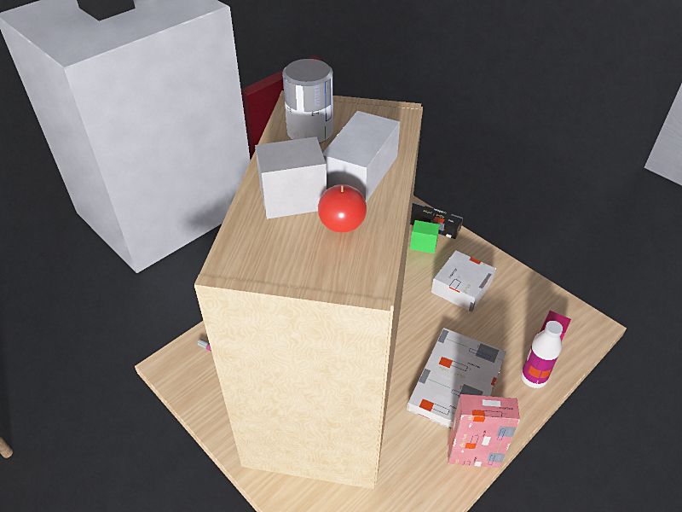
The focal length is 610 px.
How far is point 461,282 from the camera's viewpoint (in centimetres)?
136.4

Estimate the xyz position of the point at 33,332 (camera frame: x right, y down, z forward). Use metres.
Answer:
(-1.071, 0.266, 2.136)

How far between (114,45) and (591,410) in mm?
1826

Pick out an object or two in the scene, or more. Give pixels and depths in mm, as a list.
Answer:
- box [482, 430]: 1025 mm
- block [291, 176]: 797 mm
- can [309, 99]: 894 mm

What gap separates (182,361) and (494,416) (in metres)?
0.646

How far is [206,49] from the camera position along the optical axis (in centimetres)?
201.4

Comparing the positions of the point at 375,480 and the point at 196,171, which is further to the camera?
the point at 196,171

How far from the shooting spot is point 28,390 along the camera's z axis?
77.77 inches

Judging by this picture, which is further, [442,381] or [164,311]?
[164,311]

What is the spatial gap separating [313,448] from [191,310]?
129.0 centimetres

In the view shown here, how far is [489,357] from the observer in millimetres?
1252

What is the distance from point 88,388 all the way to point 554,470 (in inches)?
57.68

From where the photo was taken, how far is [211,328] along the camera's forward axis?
81.9 cm

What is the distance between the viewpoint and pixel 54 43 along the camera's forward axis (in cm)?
181.0

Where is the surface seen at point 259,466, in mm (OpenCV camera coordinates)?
(-147, 379, 1105)

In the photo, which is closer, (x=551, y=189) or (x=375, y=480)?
(x=375, y=480)

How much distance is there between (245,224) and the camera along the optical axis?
2.732ft

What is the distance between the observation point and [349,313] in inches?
29.29
